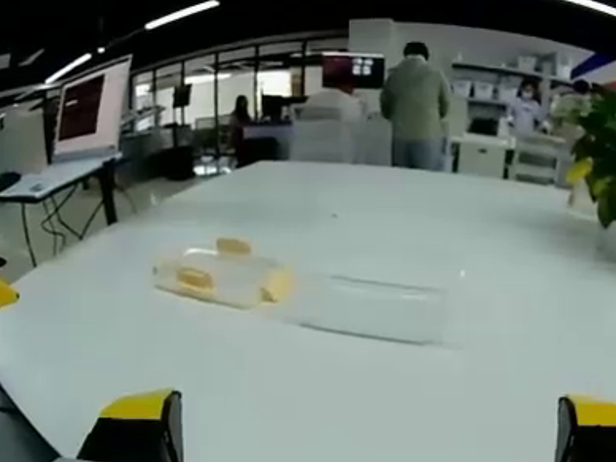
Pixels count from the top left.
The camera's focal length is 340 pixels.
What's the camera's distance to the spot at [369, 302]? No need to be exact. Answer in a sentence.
The spot at [369, 302] sits 38 centimetres from the camera.
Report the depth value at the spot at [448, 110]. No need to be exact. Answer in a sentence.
The spot at [448, 110] has a depth from the camera of 245 centimetres.
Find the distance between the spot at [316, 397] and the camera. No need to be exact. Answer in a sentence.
The distance between the lens and the spot at [316, 397] is 25 centimetres.
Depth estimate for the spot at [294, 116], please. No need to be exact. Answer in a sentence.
The camera sees the spot at [294, 116] at a depth of 266 centimetres.
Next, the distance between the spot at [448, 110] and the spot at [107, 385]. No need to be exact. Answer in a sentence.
The 3D distance between the spot at [448, 110] and the spot at [107, 385] comes to 280 centimetres.
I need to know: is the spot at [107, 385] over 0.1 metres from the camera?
Yes.
